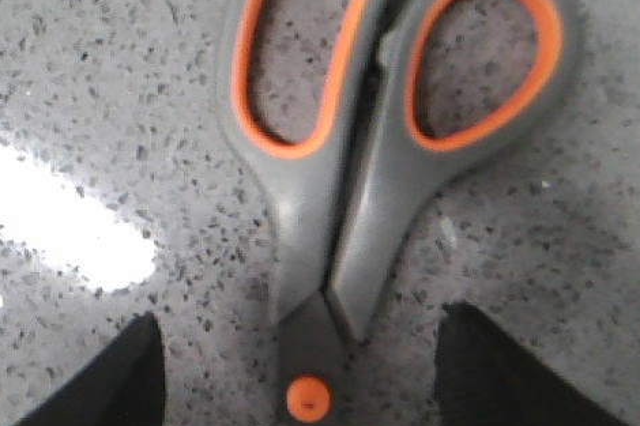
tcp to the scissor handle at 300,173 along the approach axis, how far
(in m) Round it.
Around 0.04 meters

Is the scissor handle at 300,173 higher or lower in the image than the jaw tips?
Higher

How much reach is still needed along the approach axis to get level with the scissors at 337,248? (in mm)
Around 37 millimeters

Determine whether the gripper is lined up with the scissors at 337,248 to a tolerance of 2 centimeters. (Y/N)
Y

